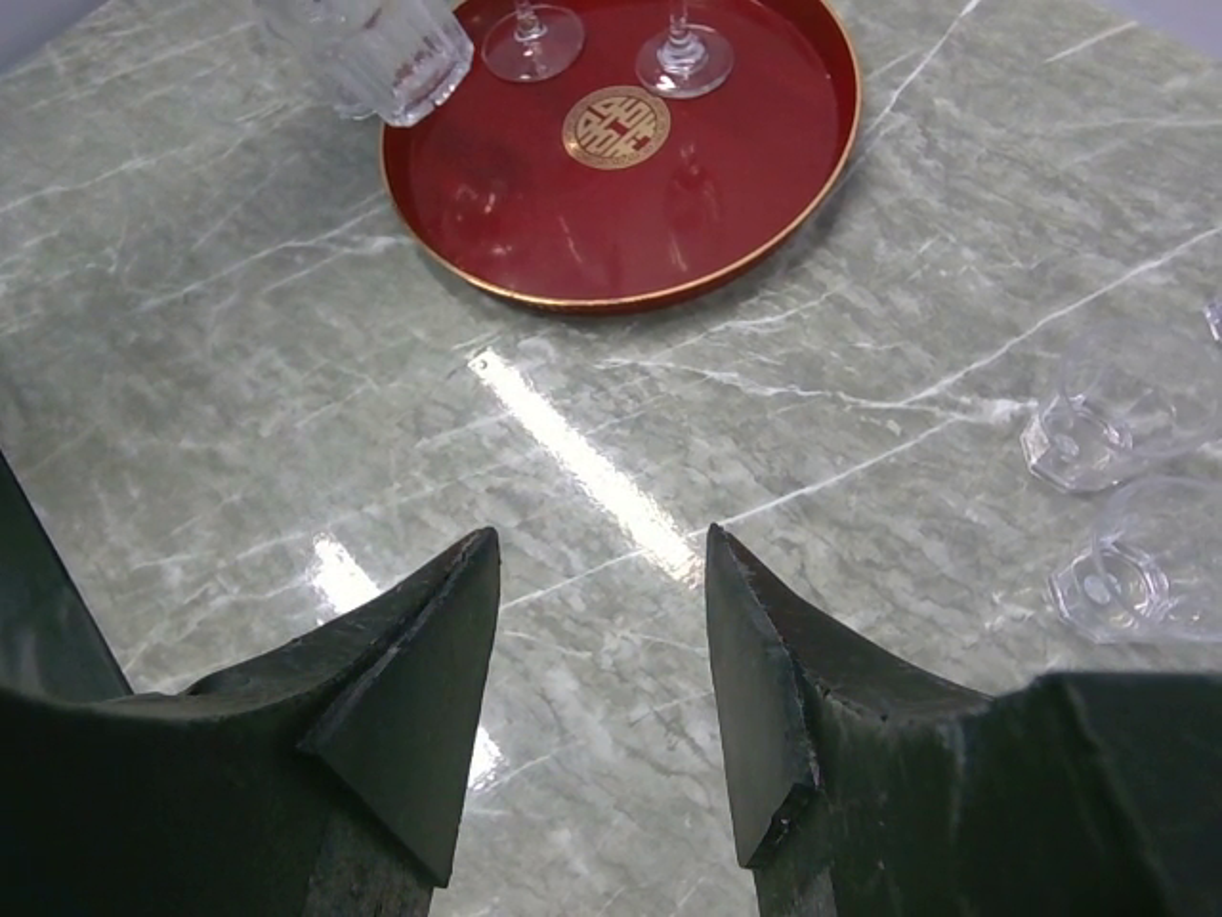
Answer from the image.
For my lab report, what is the width of the gold emblem?
Answer:
6.9 centimeters.
How far is it from the tray near (x=558, y=218) over to the gold emblem near (x=617, y=125)?
Answer:
8.1 centimeters.
